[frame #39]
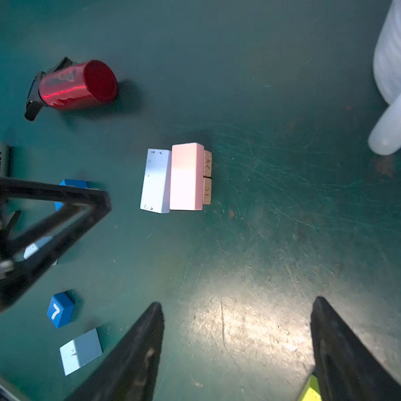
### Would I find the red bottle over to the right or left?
Left

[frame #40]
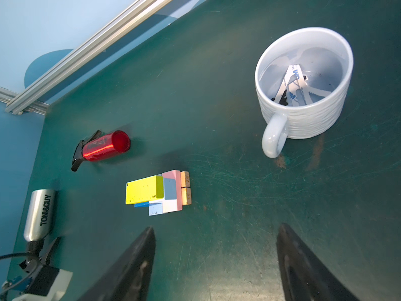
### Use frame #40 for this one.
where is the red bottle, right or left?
Left

